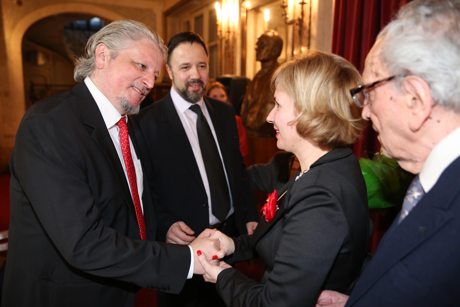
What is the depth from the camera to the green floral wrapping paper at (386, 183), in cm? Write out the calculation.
Edge pixels: (378, 152), (378, 208)
Real span across the view ≈ 26.6 cm
Span in pixels = 208 - 152 = 56 px
Focal length ≈ 300 px
Distance = focal length · real span / span in pixels = 300 · 26.6 / 56 = 142.5 cm
